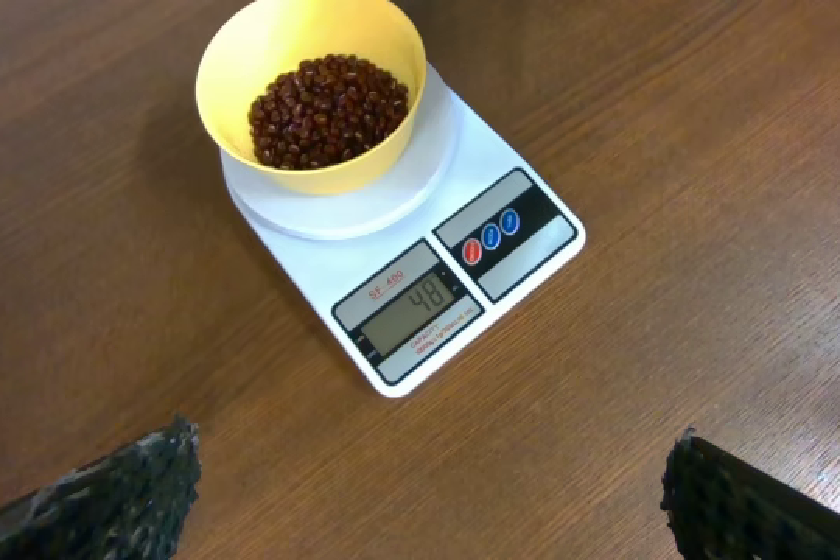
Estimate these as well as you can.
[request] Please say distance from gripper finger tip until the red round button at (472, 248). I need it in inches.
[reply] approx. 8.1in
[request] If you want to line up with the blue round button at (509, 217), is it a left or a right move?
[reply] right
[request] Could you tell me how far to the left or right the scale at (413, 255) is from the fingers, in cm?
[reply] left: 1.5cm
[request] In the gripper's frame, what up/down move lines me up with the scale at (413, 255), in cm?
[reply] down: 4.3cm
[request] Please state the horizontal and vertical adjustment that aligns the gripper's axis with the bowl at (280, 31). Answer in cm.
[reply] left: 9.2cm, up: 7.4cm
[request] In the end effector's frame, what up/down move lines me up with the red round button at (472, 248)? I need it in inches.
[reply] down: 1.6in
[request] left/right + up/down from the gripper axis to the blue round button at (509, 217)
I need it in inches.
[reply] right: 1.6in, down: 1.0in
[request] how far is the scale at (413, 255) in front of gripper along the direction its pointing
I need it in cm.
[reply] approx. 19.6cm
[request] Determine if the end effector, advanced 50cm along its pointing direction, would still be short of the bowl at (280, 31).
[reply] nope
